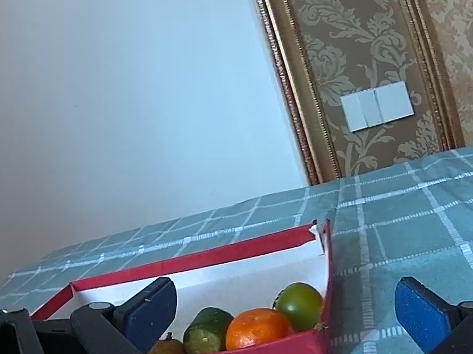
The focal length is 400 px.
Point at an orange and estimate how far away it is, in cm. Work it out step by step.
Pixel: (256, 326)
Edge pixels: (225, 334), (287, 319)
Apparent size = √((287 - 225)² + (334 - 319)²) = 64 px
True size ≈ 4.1 cm
Distance from the camera = focal length × true size / apparent size = 400 × 4.1 / 64 = 25.6 cm
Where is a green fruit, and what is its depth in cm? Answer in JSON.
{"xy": [300, 302], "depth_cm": 26.3}
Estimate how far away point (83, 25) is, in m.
0.902
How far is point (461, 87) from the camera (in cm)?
100.9
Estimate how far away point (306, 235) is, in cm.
39.2
